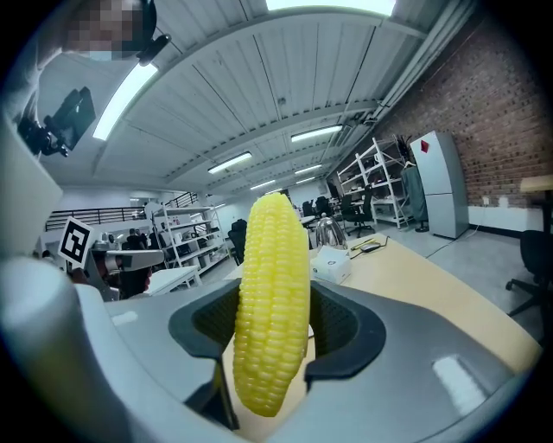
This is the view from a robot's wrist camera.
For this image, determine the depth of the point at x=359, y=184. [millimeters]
~3693 mm

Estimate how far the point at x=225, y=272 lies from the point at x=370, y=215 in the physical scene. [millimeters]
~3714 mm

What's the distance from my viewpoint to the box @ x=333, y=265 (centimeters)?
~41.3 cm

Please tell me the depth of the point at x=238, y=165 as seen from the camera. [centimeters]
~390.7 cm

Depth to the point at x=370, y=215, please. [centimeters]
~256.4 cm

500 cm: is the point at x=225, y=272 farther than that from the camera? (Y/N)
N

